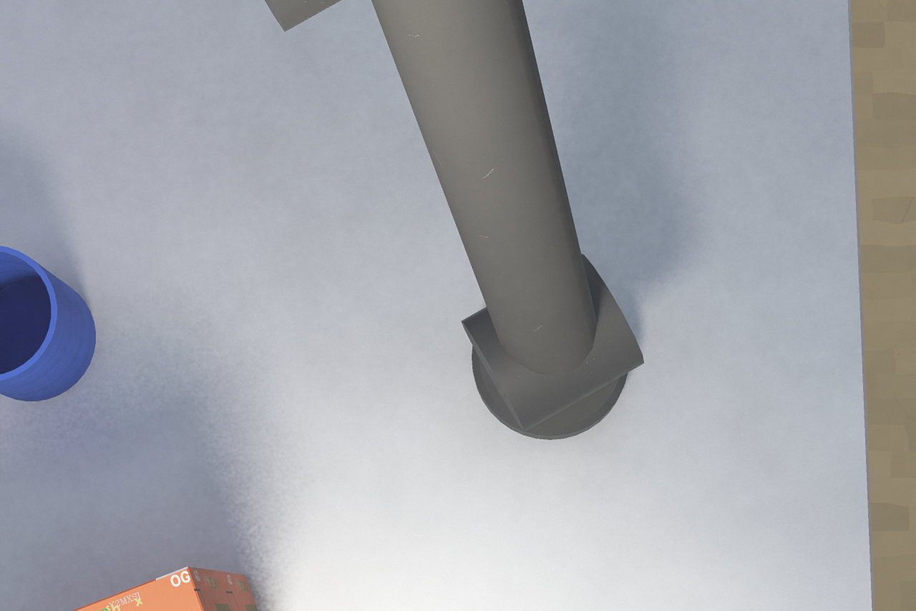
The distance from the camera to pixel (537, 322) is 1.016 meters.
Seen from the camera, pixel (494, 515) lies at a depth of 1.211 meters.
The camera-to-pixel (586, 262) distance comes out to 1.110 meters.
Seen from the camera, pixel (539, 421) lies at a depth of 1.118 meters.
